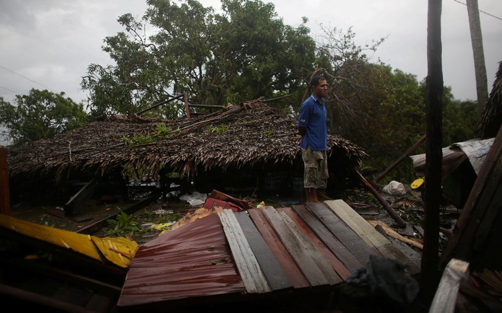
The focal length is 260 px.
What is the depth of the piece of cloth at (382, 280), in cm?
126.3
